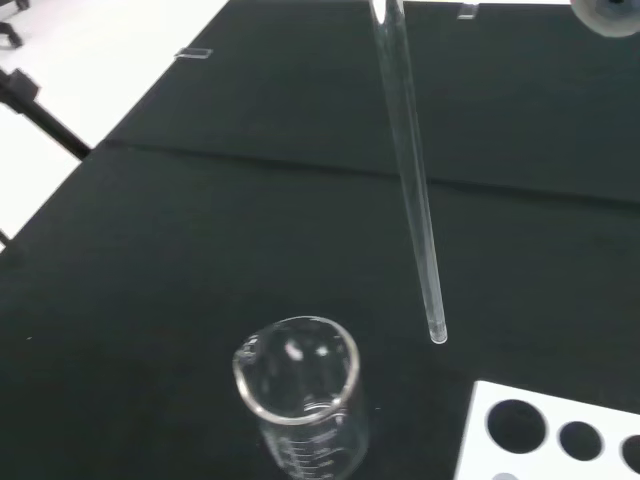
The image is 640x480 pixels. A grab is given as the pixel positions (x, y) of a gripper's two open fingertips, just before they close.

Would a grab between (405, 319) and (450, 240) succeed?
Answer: Yes

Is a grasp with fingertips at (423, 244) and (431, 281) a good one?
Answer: No

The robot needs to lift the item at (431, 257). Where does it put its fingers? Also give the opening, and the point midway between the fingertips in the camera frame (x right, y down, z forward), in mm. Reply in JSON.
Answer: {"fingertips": [[403, 264], [448, 258]], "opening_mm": 37, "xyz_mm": [85, 17, 501]}

